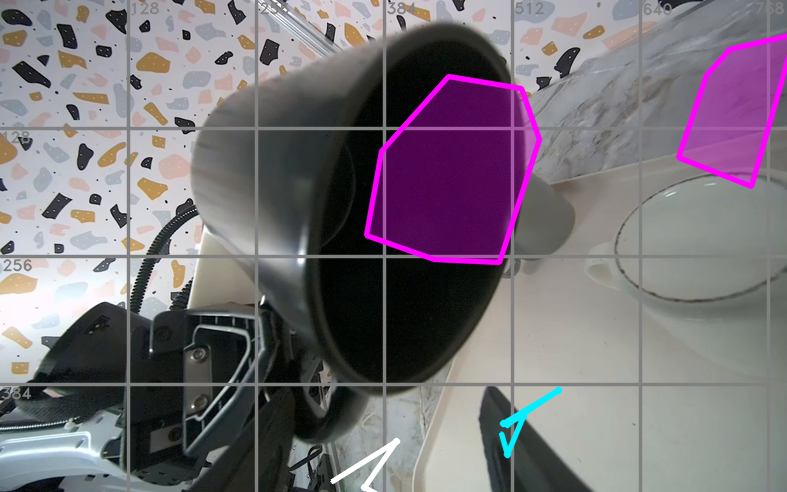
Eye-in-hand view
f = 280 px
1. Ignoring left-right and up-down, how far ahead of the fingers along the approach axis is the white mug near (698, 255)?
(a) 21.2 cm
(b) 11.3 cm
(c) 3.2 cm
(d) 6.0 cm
d
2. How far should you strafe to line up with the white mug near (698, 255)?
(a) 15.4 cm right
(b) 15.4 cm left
a
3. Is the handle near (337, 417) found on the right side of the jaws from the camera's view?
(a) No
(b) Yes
a
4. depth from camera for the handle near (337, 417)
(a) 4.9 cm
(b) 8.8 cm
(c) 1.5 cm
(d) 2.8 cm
b
